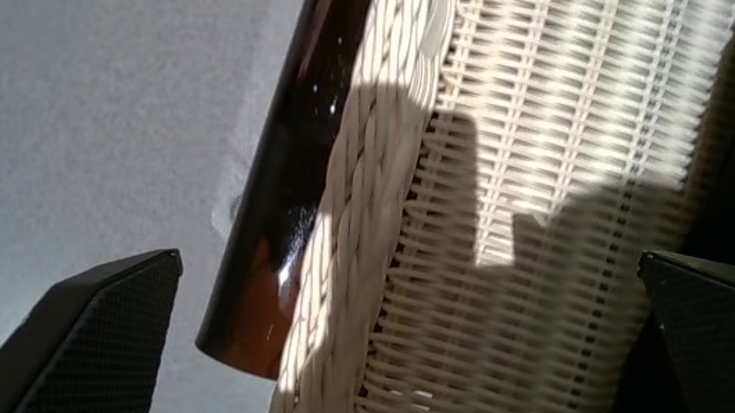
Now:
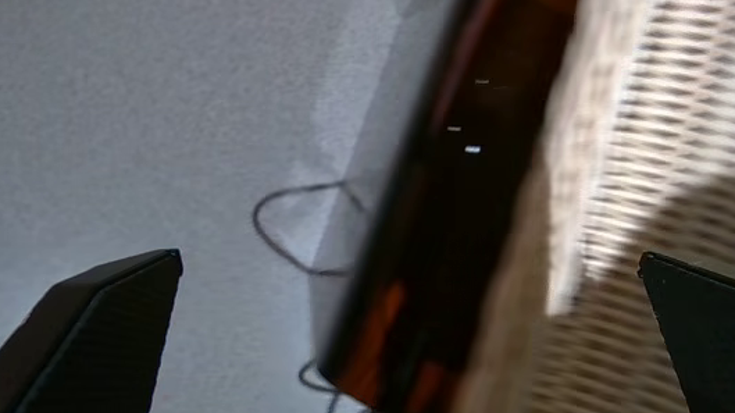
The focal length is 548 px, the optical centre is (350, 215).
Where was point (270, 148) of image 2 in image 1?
[201, 143]
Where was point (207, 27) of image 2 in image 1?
[132, 26]
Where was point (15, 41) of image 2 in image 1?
out of view
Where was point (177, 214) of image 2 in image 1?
[112, 214]
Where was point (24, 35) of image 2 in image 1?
out of view
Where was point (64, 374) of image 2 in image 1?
on the gripper
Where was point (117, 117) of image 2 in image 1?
[46, 120]
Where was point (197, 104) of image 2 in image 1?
[126, 104]
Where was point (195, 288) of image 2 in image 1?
hidden
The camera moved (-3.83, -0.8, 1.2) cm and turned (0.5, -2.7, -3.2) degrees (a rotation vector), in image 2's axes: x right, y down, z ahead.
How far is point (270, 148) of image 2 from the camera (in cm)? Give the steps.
Same point in image 1: (201, 143)
Lens distortion: small
With the camera's turn undone = (201, 143) rotated by (-0.5, 2.7, 3.2) degrees = (233, 141)
Disparity in x = 233 - 270 = -37 px
Pixels from centre = 233 - 350 = -117 px
Depth = (focal length · move right - pixels from centre · move ahead) / disparity = (548 · (-3.83) - (-117) · 1.2) / (-37) = (-2098.84 - (-140.4)) / (-37) = -1958.44 / (-37) = 52.9 cm
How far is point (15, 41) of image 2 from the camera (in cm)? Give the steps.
Same point in image 1: out of view, so can't triangulate
Estimated depth ≈ 54.9 cm
